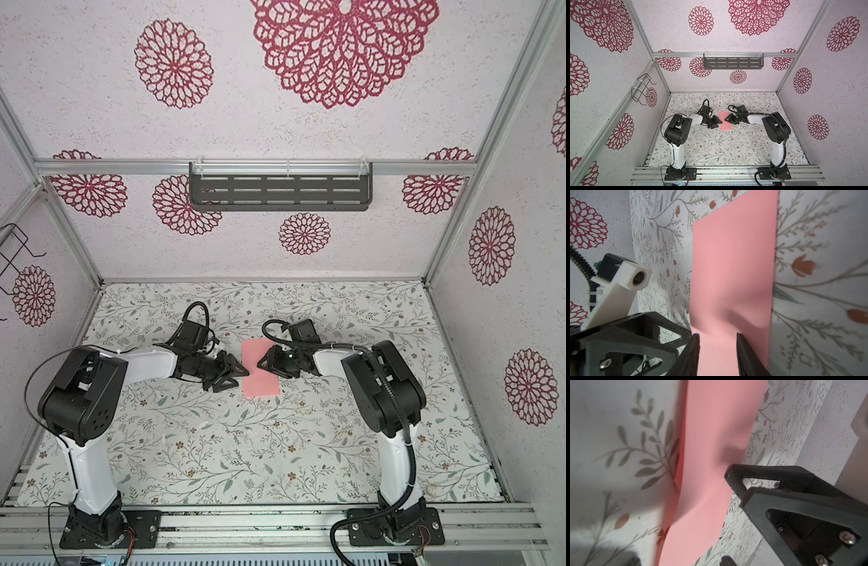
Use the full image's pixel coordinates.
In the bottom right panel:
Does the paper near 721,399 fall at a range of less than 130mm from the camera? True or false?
true

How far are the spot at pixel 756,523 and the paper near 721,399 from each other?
78mm

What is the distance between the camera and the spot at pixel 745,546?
429mm

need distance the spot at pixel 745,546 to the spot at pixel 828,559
321mm

